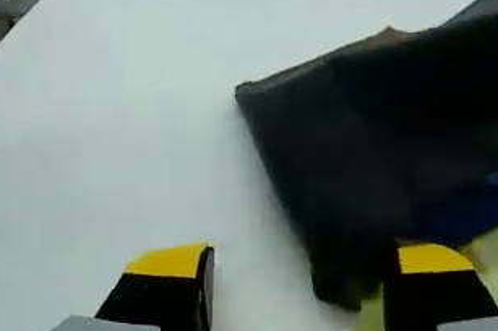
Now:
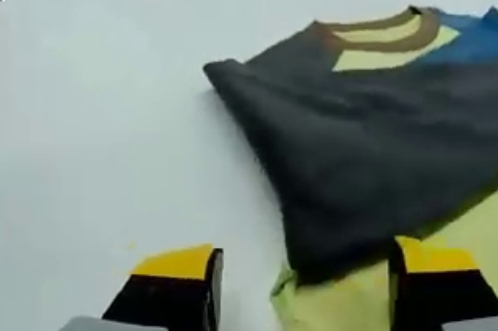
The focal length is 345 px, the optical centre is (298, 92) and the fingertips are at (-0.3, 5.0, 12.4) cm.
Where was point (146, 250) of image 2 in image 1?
[146, 245]
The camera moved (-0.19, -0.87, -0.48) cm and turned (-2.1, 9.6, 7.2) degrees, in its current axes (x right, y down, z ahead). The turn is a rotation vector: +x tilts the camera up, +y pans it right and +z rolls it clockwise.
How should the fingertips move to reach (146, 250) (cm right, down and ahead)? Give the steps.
In image 1: (146, 245)
Lens distortion: too large to triangulate
Depth ≈ 14.1 cm
Right of the camera ≈ -7.2 cm
Down from the camera ≈ 7.6 cm
Offset = (right, down, depth) - fingertips = (-7.2, 7.6, 14.1) - (-0.3, 5.0, 12.4) = (-6.9, 2.6, 1.7) cm
Between the fingers? no
